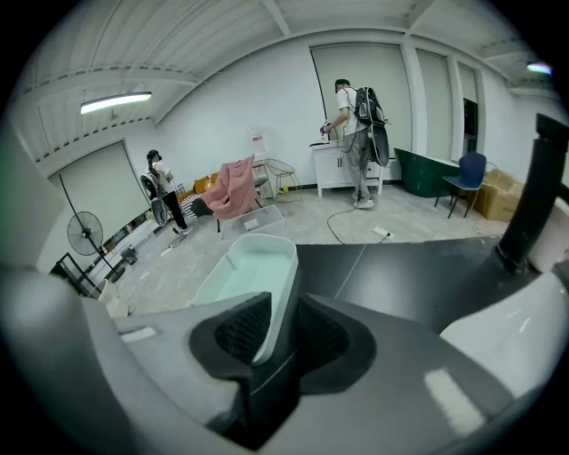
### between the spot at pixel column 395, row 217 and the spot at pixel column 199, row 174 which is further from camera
the spot at pixel column 199, row 174

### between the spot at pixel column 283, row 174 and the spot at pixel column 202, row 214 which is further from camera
the spot at pixel column 202, row 214

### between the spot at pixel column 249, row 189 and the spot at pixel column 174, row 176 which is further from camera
the spot at pixel column 174, row 176

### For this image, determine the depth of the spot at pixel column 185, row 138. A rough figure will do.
~2.4 meters

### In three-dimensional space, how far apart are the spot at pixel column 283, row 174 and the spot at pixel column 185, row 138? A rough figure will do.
~2.7 meters

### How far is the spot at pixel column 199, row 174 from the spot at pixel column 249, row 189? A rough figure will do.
~2.3 meters

